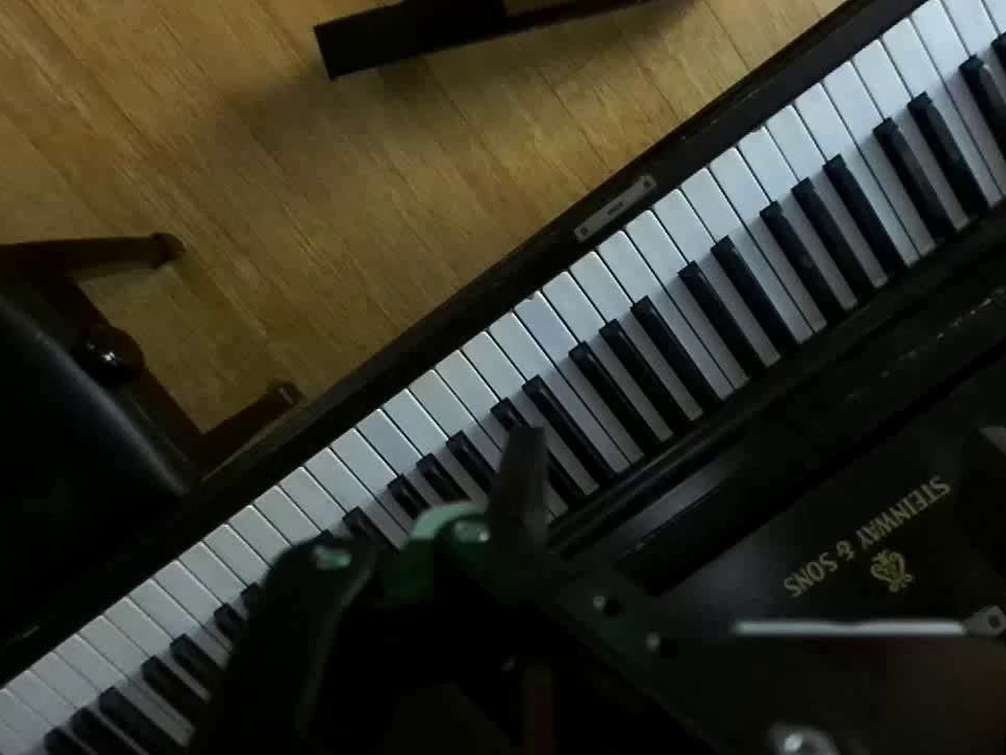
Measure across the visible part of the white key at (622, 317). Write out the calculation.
Actual size ≈ 14.2 cm
Opposite edges: (581, 259), (694, 418)
Size in the image = sqrt((694 - 581)^2 + (418 - 259)^2) = 195 px
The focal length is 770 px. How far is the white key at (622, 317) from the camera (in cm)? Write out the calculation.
Depth = focal length * actual size / size in the image = 770 * 14.2 / 195 = 56.1 cm
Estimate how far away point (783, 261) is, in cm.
54.5
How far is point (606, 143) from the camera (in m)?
1.227
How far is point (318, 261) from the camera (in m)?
1.243
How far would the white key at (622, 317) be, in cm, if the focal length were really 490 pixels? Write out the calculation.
Depth = focal length * actual size / size in the image = 490 * 14.2 / 195 = 35.7 cm
